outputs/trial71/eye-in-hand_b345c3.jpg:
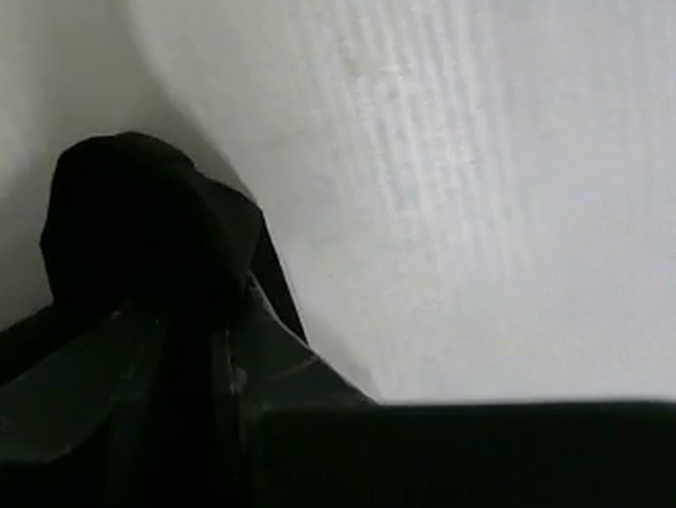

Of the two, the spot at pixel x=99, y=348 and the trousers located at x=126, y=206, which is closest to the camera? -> The spot at pixel x=99, y=348.
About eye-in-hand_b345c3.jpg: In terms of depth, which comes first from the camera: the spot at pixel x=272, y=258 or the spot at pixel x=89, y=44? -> The spot at pixel x=89, y=44.
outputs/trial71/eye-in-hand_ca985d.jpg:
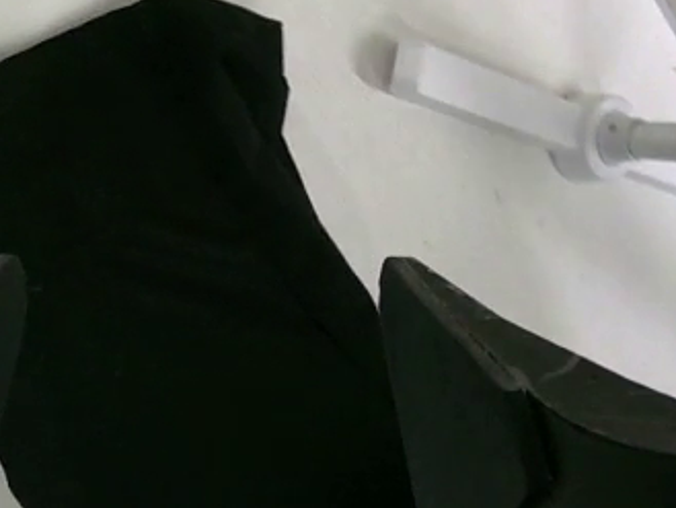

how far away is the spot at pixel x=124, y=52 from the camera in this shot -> About 0.349 meters.
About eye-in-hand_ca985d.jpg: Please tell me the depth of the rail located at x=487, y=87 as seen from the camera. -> About 0.479 meters.
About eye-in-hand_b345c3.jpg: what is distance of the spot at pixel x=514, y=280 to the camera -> About 0.174 meters.
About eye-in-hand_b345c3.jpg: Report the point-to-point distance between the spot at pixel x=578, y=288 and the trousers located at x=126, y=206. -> About 0.100 meters.
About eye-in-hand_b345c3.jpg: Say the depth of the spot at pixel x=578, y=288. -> About 0.180 meters.
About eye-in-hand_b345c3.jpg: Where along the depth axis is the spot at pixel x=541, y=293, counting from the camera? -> About 0.178 meters.
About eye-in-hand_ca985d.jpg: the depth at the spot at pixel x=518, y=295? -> About 0.535 meters.
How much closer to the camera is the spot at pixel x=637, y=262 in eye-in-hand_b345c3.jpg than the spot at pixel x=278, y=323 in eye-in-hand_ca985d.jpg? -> 0.229 meters.
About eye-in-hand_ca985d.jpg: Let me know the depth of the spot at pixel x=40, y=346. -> About 0.337 meters.
